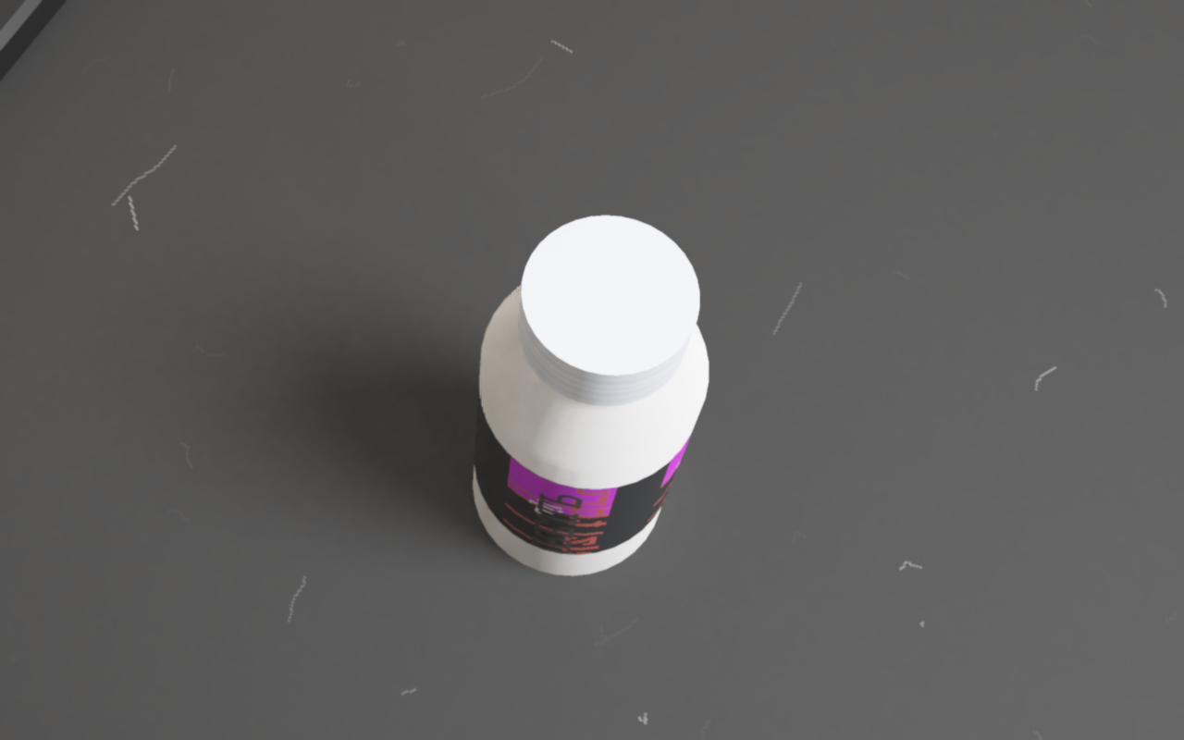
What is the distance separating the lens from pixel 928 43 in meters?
0.40

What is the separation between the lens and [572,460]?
26.9 centimetres

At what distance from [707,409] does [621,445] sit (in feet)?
0.27

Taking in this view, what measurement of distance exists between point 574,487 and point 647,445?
0.059 ft

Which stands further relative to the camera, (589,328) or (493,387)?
(493,387)

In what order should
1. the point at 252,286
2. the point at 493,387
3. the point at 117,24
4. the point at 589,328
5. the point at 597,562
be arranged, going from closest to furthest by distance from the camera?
the point at 589,328 → the point at 493,387 → the point at 597,562 → the point at 252,286 → the point at 117,24

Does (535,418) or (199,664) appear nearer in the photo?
(535,418)

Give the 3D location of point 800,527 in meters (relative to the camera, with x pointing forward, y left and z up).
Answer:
(0.338, -0.047, -0.035)

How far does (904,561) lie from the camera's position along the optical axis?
13.25 inches

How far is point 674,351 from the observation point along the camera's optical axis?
0.821ft

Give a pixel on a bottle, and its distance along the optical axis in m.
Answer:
(587,396), 0.256 m

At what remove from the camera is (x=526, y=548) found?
318 mm

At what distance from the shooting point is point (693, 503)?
1.108 feet

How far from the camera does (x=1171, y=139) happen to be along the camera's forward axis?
1.285ft

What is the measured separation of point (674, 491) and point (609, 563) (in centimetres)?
2.4

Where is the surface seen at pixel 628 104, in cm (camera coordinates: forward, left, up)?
(38.1, -0.9, 6.7)

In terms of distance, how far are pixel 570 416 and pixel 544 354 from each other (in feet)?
0.05

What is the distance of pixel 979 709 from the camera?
0.32 m
